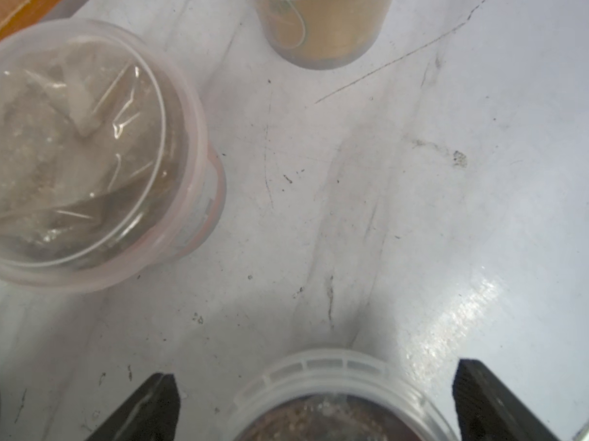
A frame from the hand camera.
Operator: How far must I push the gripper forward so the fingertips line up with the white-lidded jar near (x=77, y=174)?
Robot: Approximately 1.9 centimeters.
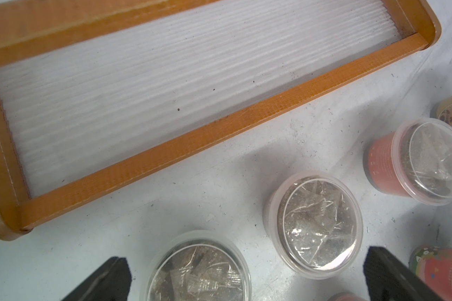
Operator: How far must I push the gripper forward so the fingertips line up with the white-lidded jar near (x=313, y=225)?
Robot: Approximately 7.6 centimeters.
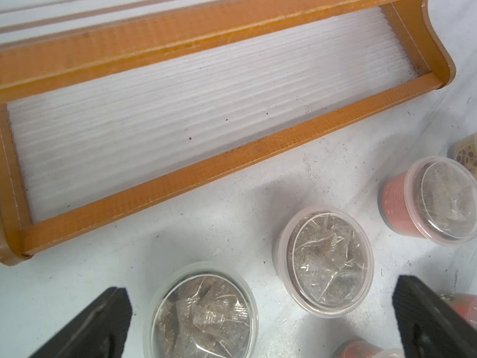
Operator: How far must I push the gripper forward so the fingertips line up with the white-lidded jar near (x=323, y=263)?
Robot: Approximately 8.6 centimeters.
